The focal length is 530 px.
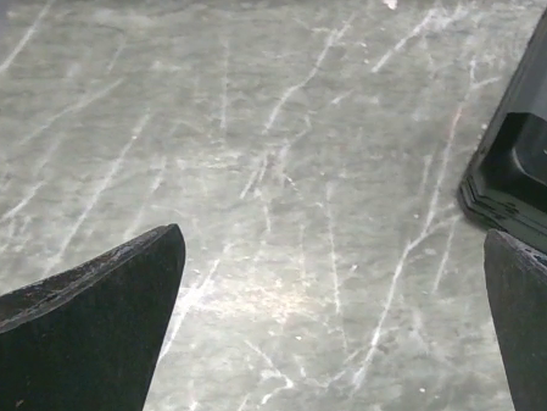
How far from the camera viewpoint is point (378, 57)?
43.0cm

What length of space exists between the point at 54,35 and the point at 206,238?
218mm

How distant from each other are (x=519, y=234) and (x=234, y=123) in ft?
0.764

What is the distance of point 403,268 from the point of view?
388 millimetres

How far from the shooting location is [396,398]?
36.8cm

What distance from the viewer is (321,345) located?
0.382 metres

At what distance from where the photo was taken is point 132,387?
125mm

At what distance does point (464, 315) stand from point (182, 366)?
206 mm

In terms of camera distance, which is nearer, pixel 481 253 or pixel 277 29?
pixel 481 253

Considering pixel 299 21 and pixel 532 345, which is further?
pixel 299 21

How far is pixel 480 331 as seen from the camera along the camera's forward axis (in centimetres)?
37.2

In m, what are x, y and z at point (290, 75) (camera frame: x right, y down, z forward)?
(0.015, -0.108, 0.434)

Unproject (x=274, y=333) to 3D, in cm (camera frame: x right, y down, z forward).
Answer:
(0.2, 9.2, 38.7)

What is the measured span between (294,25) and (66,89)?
193mm

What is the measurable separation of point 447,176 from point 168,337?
241mm

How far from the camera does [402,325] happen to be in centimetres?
37.9

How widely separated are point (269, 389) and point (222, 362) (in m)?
0.039

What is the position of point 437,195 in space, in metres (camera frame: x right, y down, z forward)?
(0.129, -0.007, 0.399)

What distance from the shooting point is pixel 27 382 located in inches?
3.43

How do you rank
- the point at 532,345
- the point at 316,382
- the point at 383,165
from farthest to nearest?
the point at 383,165
the point at 316,382
the point at 532,345

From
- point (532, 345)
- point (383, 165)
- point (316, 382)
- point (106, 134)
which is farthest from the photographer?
point (106, 134)

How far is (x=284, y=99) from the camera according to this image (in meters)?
0.429
